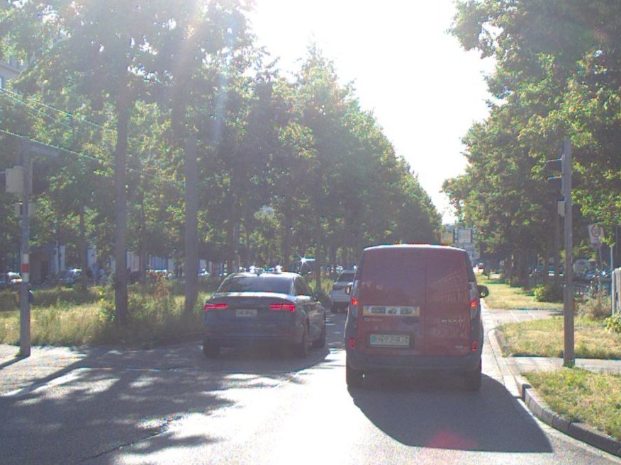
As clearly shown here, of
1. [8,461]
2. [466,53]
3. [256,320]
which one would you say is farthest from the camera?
[466,53]

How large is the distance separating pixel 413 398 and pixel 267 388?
1.94 m

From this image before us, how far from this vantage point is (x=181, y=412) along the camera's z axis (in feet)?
38.9

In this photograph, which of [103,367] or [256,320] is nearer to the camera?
[103,367]

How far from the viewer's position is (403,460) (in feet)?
30.1

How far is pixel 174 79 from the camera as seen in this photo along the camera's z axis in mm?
25134

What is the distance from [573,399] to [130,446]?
16.9 feet

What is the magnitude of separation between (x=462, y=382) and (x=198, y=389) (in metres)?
3.58

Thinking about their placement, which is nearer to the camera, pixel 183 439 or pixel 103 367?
pixel 183 439

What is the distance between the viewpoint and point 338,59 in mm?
52766

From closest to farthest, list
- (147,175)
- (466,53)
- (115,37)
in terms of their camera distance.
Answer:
1. (115,37)
2. (466,53)
3. (147,175)

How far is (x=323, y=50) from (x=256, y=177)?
23.0 meters

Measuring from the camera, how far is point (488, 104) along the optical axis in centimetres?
5276

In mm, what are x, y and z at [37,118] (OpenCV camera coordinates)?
(-10359, -4145, 44665)

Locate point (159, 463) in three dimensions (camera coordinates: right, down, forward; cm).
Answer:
(-117, 172, 899)

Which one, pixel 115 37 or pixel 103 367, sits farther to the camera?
pixel 115 37

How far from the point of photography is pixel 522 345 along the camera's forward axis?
67.1 ft

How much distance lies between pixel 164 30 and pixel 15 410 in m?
12.1

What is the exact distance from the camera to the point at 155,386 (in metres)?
14.5

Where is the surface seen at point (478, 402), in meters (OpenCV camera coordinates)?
(1.94, 1.87, 13.12)

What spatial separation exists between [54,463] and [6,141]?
35956 mm

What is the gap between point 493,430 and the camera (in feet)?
36.6

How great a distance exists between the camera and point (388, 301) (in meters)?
13.7
